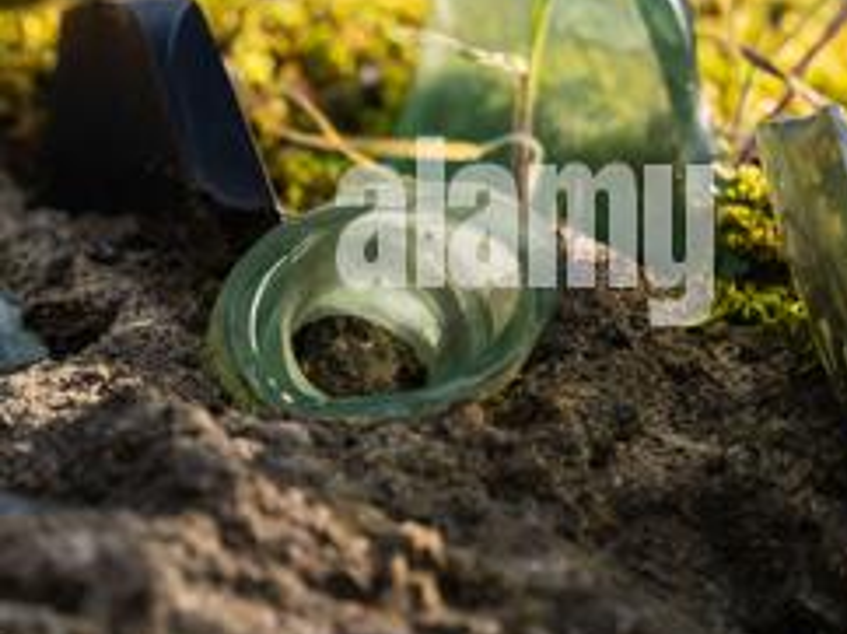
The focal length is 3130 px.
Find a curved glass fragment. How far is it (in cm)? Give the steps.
Position in the image: (386, 292)
Endpoints: (211, 327), (551, 288)
Size in the image = sqrt((551 - 211)^2 + (327 - 288)^2) = 342 px
Physical size ≈ 2.8 cm
Depth = focal length * physical size / size in the image = 3130 * 2.8 / 342 = 25.6 cm
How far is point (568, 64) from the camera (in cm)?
28.6
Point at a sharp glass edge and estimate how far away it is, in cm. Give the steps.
Position in the image: (152, 113)
Endpoints: (71, 8), (253, 236)
Size in the image = sqrt((253 - 71)^2 + (236 - 8)^2) = 292 px
Physical size ≈ 2.6 cm
Depth = focal length * physical size / size in the image = 3130 * 2.6 / 292 = 27.9 cm
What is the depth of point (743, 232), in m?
0.276
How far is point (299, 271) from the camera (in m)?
0.256
